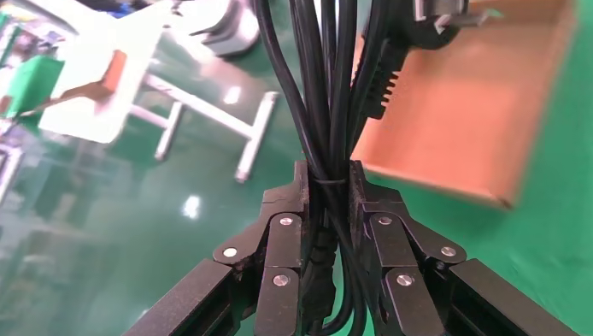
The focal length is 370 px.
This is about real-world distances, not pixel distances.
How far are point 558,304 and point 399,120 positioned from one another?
27.2cm

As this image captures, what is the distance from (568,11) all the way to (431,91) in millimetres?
162

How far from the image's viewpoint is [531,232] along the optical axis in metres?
0.369

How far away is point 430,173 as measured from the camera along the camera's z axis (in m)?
0.447

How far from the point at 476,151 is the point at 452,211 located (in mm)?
74

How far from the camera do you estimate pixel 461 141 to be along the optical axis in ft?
1.428

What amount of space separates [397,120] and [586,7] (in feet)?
0.768

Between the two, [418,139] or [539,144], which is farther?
[418,139]

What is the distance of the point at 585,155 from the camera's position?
1.161 feet

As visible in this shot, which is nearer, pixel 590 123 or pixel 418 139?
pixel 590 123

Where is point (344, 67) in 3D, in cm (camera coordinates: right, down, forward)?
(1.8, -3.7, 13.8)

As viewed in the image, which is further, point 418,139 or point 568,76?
point 418,139

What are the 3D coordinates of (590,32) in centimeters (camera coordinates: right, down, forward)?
(31.0, -14.3, 38.1)

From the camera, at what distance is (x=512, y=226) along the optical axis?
0.381 m

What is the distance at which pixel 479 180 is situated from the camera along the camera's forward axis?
40.8cm

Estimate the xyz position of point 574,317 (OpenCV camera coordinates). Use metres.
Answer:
(0.253, 0.136, 0.327)

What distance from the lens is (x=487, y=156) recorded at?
41.1 centimetres

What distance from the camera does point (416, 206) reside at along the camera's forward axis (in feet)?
1.479

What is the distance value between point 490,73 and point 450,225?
0.616 ft

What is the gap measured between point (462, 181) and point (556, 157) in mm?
94

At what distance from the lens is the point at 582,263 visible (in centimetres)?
33.4
